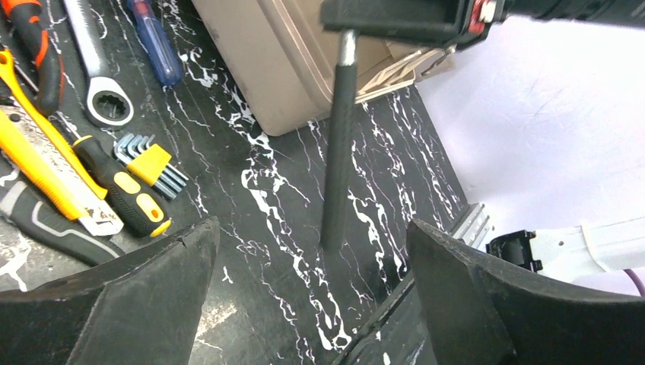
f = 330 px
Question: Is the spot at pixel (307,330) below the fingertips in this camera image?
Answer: Yes.

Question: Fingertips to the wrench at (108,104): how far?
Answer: 21.3 cm.

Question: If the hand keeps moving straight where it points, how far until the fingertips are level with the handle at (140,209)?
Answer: 5.1 cm.

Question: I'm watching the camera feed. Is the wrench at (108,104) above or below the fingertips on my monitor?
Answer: Above.

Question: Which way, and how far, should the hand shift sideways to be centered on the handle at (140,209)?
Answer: 12.1 cm left.

